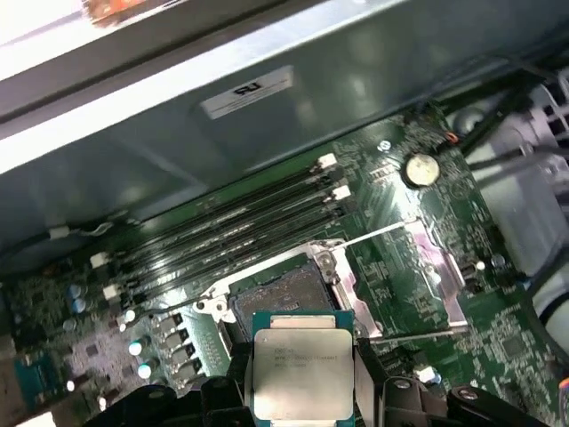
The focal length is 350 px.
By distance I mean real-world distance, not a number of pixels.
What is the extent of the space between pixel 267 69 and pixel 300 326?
0.105 m

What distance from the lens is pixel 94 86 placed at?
76 mm

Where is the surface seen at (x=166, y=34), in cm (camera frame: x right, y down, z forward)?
(-2.5, -3.9, 7.5)

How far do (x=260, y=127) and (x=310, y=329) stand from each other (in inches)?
3.55

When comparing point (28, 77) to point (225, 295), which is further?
point (225, 295)

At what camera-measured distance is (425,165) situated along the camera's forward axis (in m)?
0.217

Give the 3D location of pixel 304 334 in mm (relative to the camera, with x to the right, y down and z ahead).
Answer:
(9, 51, 152)

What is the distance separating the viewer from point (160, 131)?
11.5cm

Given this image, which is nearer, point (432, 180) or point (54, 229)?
point (54, 229)

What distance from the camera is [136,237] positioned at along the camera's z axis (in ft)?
0.730

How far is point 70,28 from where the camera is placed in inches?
9.74

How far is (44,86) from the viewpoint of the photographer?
0.075 meters

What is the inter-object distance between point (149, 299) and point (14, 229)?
90 mm

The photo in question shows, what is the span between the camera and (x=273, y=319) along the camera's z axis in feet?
0.507

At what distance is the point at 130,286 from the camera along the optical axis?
0.212 m

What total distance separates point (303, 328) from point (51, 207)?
0.117m

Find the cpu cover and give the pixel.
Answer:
[440, 271]

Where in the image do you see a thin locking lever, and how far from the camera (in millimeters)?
[388, 229], 221 millimeters

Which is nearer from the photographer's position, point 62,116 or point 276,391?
point 62,116
